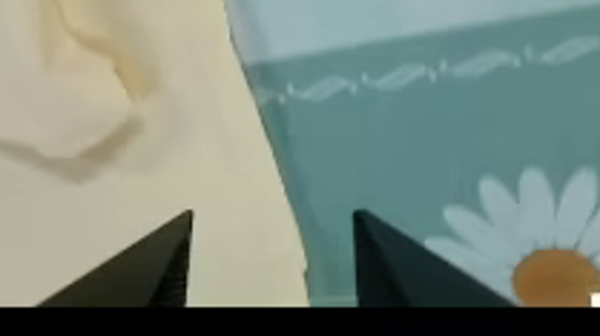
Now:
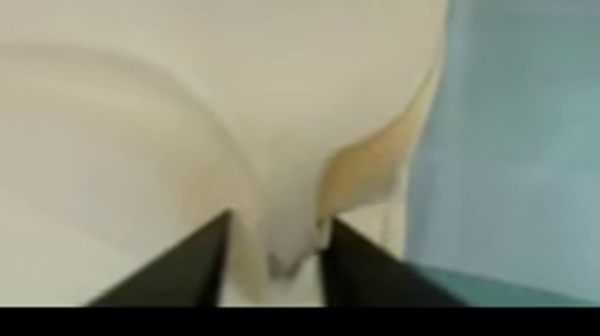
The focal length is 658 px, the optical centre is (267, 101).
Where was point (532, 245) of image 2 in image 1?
[382, 37]
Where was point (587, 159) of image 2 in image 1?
out of view
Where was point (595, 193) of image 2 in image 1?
out of view
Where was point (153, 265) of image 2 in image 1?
on the gripper
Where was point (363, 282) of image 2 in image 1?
on the gripper
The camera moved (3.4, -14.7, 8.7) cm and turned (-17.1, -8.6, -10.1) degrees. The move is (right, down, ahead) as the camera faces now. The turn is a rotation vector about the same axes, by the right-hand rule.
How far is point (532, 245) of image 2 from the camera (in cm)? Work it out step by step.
Match in image 1: (382, 37)
Lens distortion: small
Corrected for the turn = (382, 37) rotated by (17.1, 8.6, 10.1) degrees = (530, -146)
Shift in y = -146 - 245 = -391 px
Pixels from centre = -146 - 101 = -247 px
Depth = (focal length · move down - pixels from centre · move ahead) / shift = (658 · (-14.7) - (-247) · 8.7) / (-391) = (-9672.6 - (-2148.9)) / (-391) = -7523.7 / (-391) = 19.2 cm
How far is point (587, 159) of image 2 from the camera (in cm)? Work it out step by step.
Match in image 1: out of view, so can't triangulate
Depth by eye ≈ 17.3 cm
